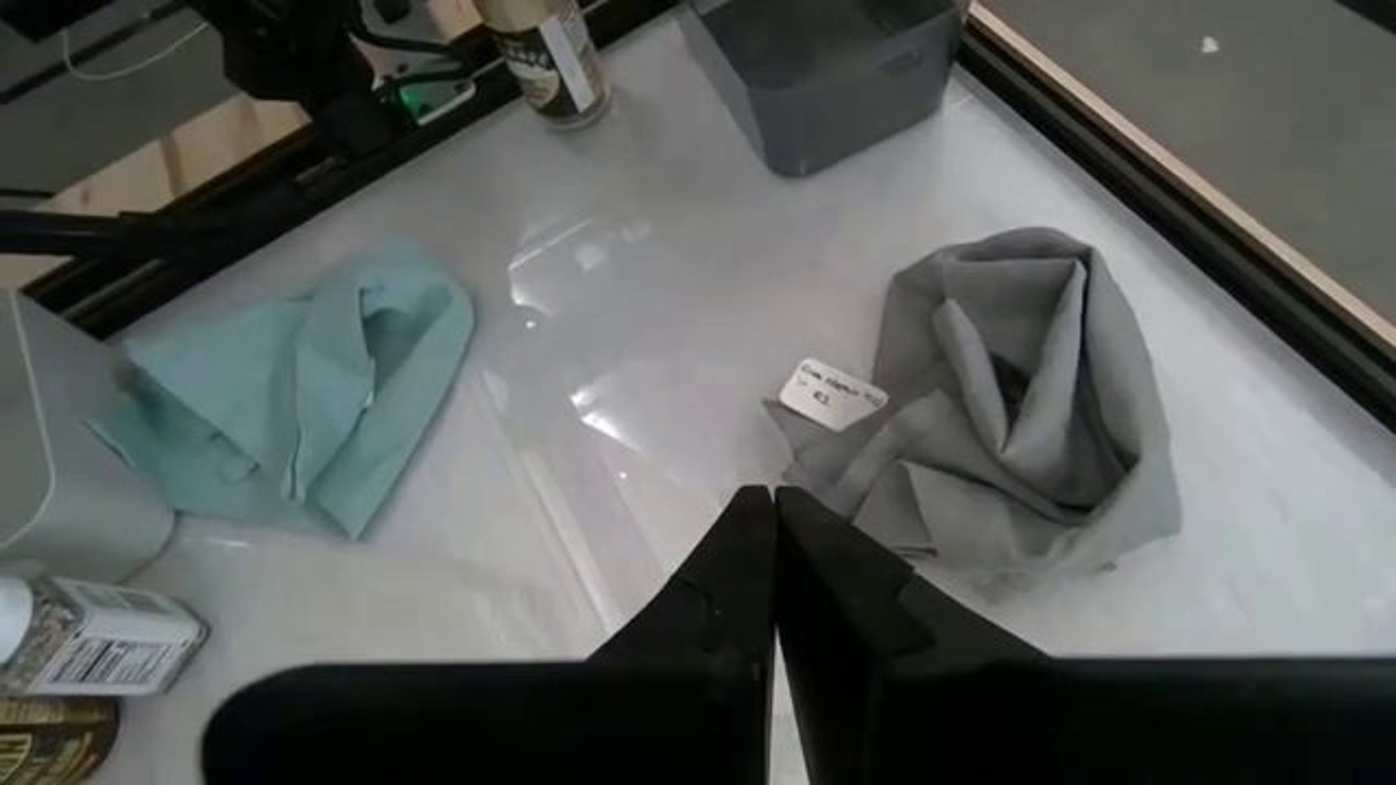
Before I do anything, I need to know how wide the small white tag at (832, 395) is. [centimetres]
Around 4.4 centimetres, I'd say.
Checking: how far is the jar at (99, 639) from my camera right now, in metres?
0.344 metres or so.
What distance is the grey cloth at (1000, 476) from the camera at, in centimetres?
Approximately 30.1 centimetres.
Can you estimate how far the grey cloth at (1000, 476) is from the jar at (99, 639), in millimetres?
Close to 436 millimetres.
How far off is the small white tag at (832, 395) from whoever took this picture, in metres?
Maybe 0.375 metres.
